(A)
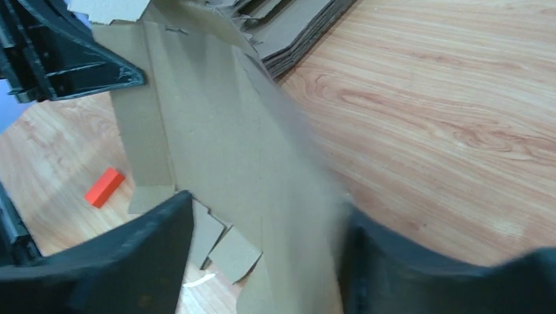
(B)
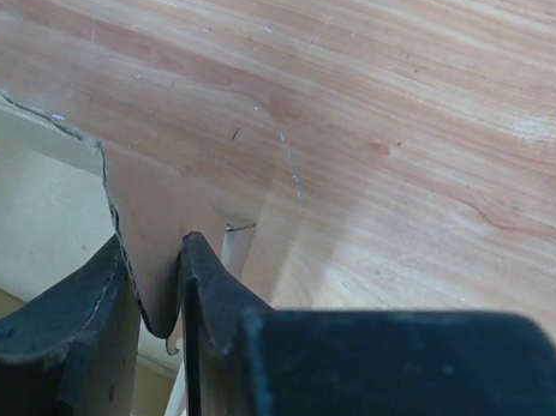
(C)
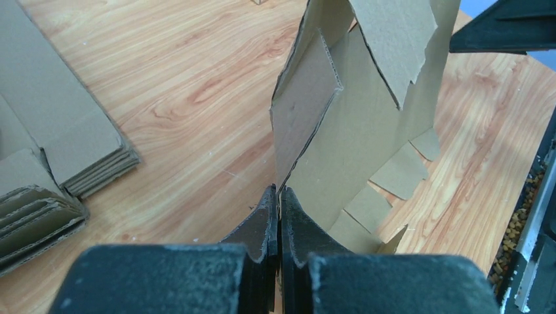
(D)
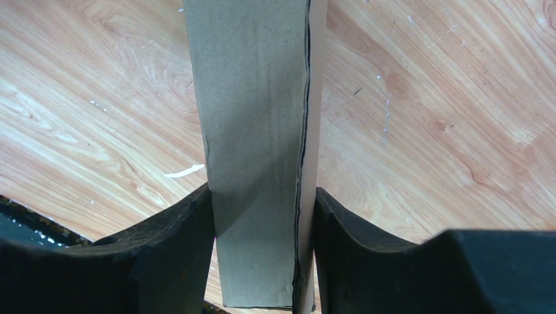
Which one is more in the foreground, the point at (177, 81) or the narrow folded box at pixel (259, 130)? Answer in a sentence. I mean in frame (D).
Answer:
Checking the point at (177, 81) against the narrow folded box at pixel (259, 130), the one with less depth is the narrow folded box at pixel (259, 130).
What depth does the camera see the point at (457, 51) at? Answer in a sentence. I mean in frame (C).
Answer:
The point at (457, 51) appears at a camera distance of 242 mm.
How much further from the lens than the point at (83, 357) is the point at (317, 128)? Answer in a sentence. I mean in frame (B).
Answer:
Subtracting the depth of the point at (83, 357) from that of the point at (317, 128) gives 201 mm.
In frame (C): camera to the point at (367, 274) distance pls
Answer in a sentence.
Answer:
The z-distance from the camera to the point at (367, 274) is 32 mm.
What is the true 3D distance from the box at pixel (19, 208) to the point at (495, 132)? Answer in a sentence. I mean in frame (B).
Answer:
The actual distance between the box at pixel (19, 208) and the point at (495, 132) is close to 253 mm.
